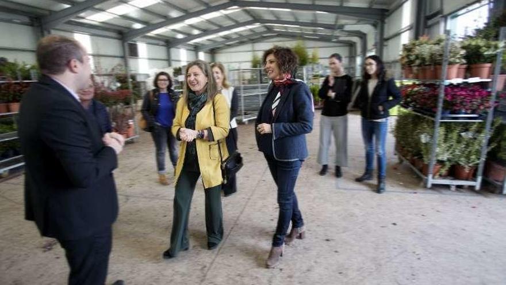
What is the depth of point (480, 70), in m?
2.96
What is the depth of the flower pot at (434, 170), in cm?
333.4
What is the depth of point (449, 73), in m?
2.96
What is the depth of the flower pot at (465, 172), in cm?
328.7
